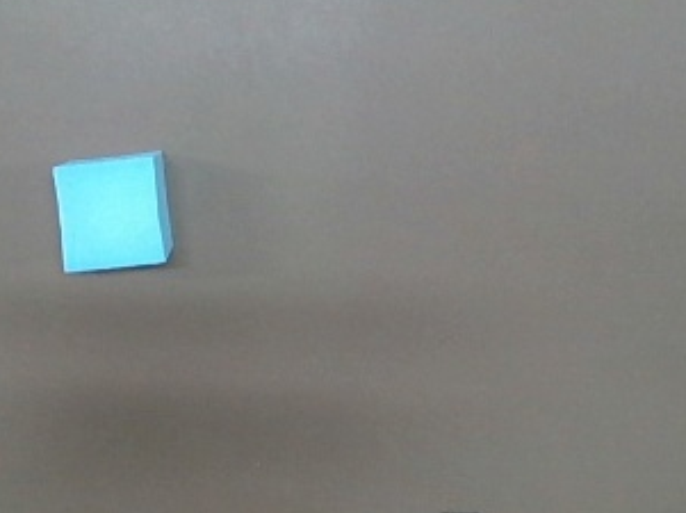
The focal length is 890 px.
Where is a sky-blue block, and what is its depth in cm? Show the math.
Location: (110, 197)
Edge pixels: (107, 159), (119, 268)
Size in pixels = √((119 - 107)² + (268 - 159)²) = 110 px
Actual size ≈ 6.3 cm
Depth = focal length × actual size / size in pixels = 890 × 6.3 / 110 = 51.0 cm
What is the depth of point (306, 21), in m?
0.552
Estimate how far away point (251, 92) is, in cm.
55.6
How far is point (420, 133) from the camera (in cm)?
56.1
